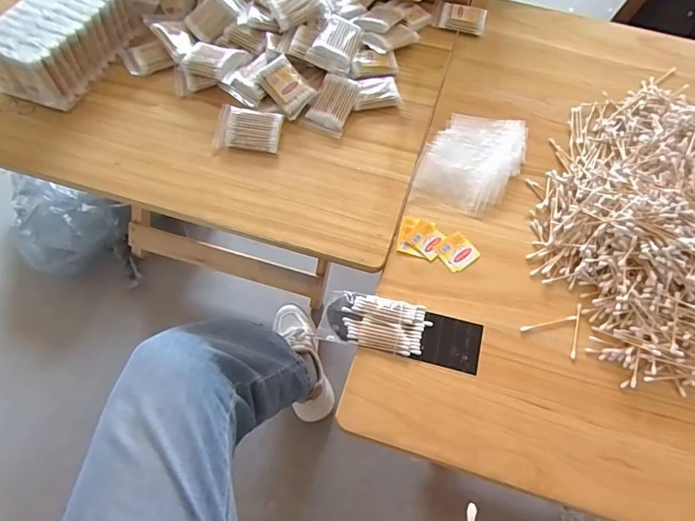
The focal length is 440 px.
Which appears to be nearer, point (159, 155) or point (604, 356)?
point (604, 356)

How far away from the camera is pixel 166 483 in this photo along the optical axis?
1.395ft

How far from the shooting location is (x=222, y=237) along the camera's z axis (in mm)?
1164

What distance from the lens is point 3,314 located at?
987 mm

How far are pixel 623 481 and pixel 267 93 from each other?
64.3 cm

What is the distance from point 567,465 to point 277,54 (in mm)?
643

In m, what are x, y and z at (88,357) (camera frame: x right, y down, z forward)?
(-0.619, 0.232, 1.062)

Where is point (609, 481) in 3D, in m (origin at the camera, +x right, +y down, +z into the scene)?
(0.268, 0.225, 0.437)

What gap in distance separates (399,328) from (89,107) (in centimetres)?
57.1

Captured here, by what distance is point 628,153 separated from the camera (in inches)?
23.85

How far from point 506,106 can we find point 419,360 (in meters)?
0.42

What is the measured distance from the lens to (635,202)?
0.51 m

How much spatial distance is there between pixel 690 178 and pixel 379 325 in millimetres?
424

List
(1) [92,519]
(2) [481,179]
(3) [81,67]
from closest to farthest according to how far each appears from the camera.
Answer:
(1) [92,519], (2) [481,179], (3) [81,67]

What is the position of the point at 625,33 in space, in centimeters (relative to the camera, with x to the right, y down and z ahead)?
(47.5, -38.7, 73.6)

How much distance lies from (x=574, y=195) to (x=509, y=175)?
87mm

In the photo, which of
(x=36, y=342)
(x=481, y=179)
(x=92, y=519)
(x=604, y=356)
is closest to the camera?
(x=92, y=519)

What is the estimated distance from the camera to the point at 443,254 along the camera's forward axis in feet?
1.81

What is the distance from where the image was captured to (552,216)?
566 millimetres

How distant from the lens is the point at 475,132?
2.050 ft

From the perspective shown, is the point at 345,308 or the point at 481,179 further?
the point at 481,179

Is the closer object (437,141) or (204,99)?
(437,141)

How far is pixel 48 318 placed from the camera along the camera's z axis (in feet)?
3.35
